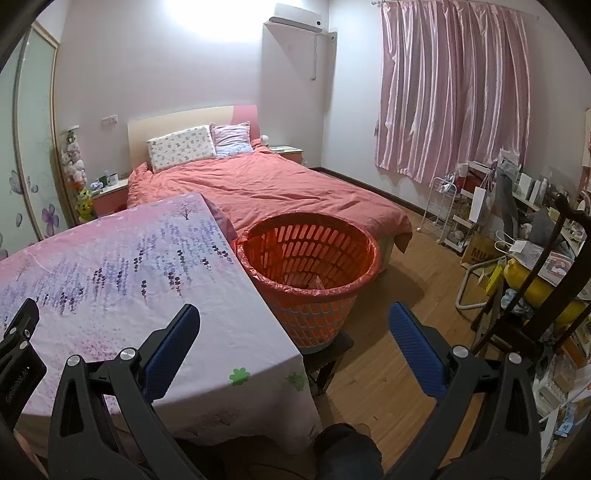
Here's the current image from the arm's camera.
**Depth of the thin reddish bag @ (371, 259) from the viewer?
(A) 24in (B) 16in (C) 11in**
(B)

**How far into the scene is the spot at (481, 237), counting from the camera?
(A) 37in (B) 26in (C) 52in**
(C)

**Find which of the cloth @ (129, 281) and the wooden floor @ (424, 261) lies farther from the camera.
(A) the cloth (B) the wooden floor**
(B)

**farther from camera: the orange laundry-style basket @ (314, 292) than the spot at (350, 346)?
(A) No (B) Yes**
(A)

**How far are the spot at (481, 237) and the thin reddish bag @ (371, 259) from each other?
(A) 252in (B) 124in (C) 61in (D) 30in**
(C)

